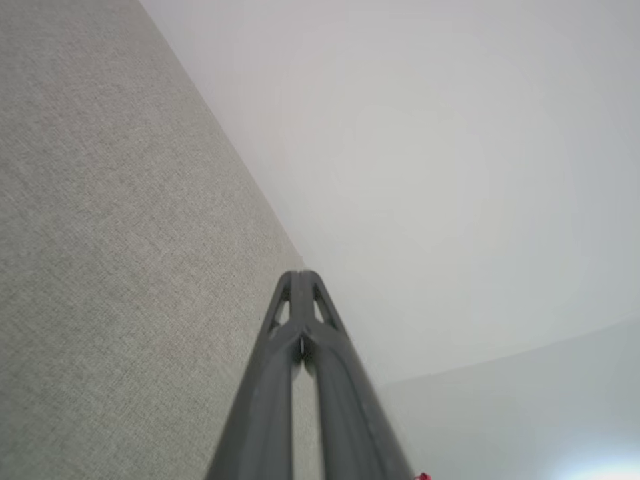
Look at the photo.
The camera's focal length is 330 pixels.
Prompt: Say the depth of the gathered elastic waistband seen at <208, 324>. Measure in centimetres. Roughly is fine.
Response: No gathered elastic waistband in view, so I can't say.

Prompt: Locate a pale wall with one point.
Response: <476, 167>

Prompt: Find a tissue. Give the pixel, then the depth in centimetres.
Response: No tissue in view, so I can't say.

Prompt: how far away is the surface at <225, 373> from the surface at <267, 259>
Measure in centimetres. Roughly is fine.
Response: 13 centimeters

